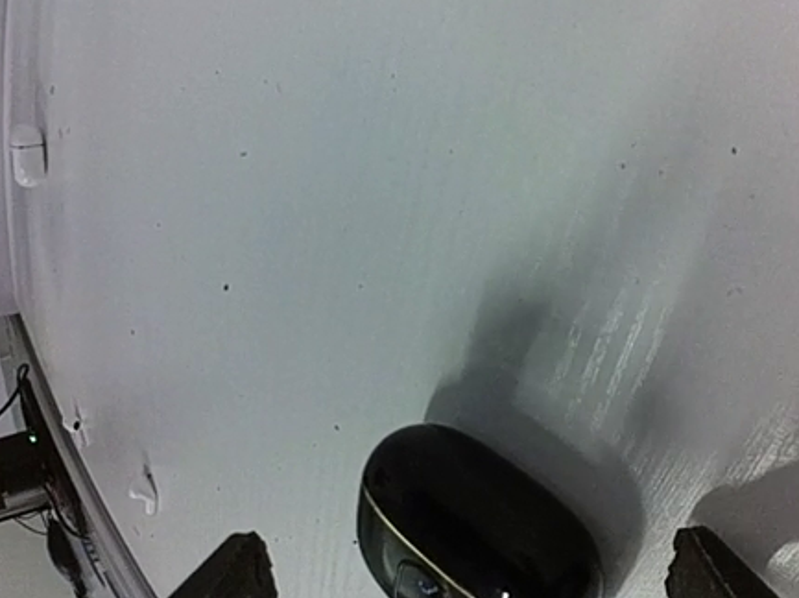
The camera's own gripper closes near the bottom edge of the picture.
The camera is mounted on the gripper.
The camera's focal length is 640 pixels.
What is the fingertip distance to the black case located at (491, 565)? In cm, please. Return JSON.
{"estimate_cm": 0.5}
